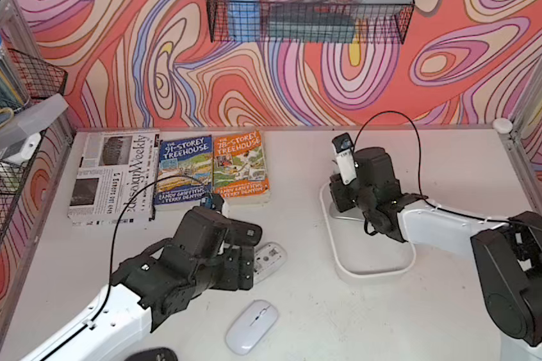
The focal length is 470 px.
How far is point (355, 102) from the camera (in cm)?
120.9
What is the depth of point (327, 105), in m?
1.220
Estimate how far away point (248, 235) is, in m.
0.999
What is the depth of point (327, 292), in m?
0.943
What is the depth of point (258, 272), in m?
0.941
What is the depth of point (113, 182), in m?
1.066
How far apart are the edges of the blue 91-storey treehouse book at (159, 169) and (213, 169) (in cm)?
13.0
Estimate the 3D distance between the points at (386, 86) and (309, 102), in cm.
19.5
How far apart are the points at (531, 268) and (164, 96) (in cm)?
89.9
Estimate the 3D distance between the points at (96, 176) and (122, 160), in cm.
7.0
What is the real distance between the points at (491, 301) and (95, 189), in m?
0.832
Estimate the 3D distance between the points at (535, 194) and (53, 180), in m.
1.184
